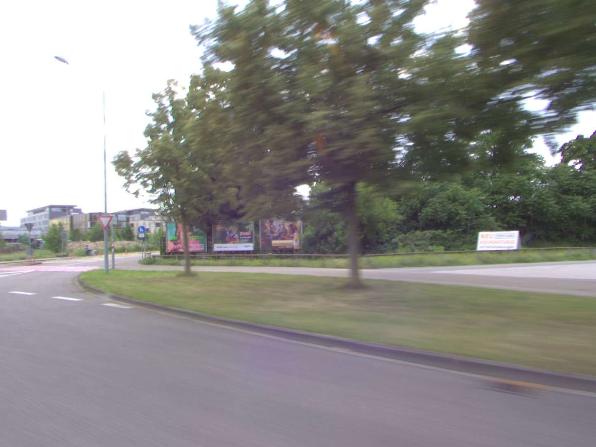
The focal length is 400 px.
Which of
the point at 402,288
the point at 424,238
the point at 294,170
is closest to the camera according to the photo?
the point at 294,170

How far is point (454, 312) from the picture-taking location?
898cm

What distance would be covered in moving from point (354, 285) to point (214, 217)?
79.6 ft

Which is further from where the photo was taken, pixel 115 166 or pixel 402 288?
pixel 115 166

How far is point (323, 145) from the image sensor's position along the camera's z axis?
30.0 ft

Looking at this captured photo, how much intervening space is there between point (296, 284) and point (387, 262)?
8.89 metres

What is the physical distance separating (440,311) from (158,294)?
7.48 meters

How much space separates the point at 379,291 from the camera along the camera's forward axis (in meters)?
12.6

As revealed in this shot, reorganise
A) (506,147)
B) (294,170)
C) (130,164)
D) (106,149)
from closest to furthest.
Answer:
(294,170) < (506,147) < (130,164) < (106,149)

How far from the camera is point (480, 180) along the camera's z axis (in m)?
41.1

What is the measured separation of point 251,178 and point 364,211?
20.0 m

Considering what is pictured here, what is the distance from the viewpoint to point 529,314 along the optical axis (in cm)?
862

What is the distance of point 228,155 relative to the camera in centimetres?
1269

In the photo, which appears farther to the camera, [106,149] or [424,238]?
[424,238]

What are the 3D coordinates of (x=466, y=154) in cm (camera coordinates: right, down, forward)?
(506, -198, 1206)

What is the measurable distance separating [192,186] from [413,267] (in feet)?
41.7

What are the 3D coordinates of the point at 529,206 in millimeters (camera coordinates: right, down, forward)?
(22318, -1510, 38286)

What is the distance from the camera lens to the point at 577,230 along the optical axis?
3831 centimetres

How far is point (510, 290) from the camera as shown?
12.3 meters

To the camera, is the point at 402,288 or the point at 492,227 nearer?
the point at 402,288

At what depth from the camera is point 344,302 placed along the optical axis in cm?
1065

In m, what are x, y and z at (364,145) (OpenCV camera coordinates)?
(1.46, -1.63, 8.83)

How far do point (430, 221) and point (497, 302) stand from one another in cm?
3005
